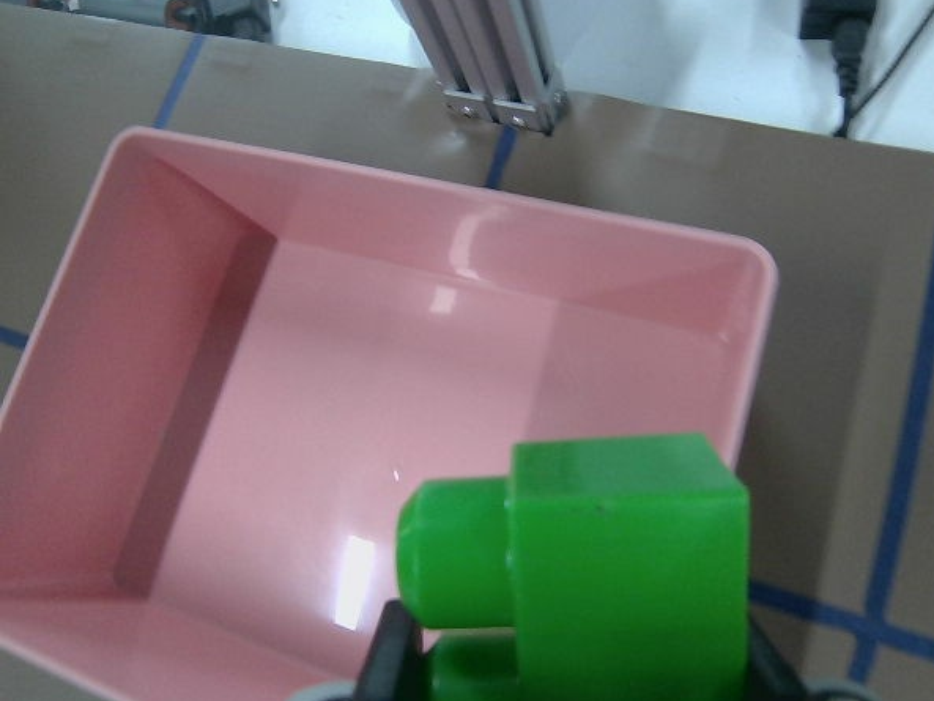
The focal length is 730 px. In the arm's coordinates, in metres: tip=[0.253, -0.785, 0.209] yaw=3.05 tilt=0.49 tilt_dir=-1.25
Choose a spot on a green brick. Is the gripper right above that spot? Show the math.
Green brick: at (615, 591)
Going straight down, the gripper lands at: (627, 626)
Error right in the image: about 0.016 m
Error up in the image: about 0.008 m
Image right, in the arm's axes = (cos(yaw), sin(yaw)) = (cos(3.05), sin(3.05)) = (-0.996, 0.091)
Image up, in the arm's axes = (-sin(yaw), cos(yaw)) = (-0.091, -0.996)
Move = error right * image right + error up * image up = 0.016 * (-0.996, 0.091) + 0.008 * (-0.091, -0.996) = (-0.017, -0.007) m
Target = tip + move = (0.253, -0.785) + (-0.017, -0.007) = (0.236, -0.792) m
Length of the move = sqrt((-0.017)^2 + (-0.007)^2) = 0.018 m
Lined up (within 0.02 m)? 0.018 < 0.02, so yes
